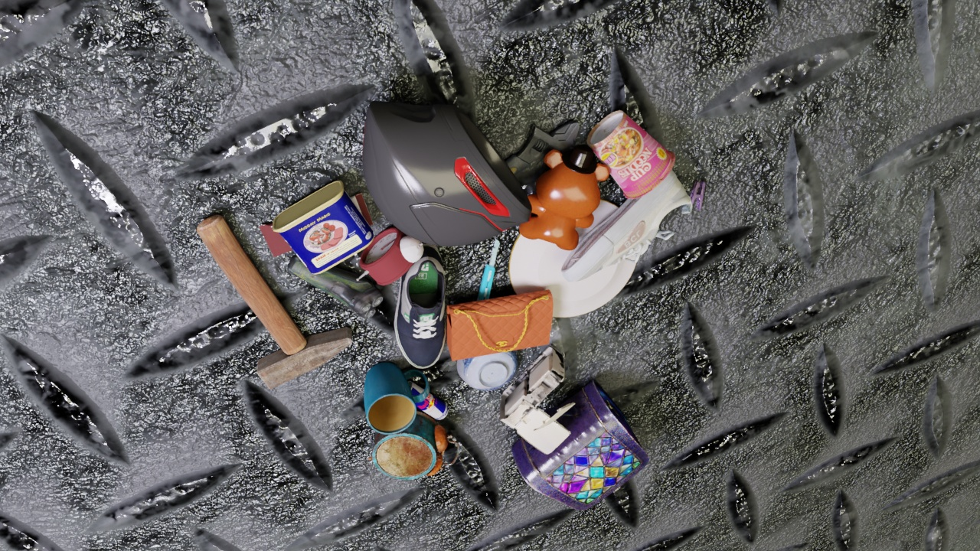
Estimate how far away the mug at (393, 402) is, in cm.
118.3
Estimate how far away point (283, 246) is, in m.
1.042
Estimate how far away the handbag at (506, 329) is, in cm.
117.1
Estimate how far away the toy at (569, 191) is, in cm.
107.2
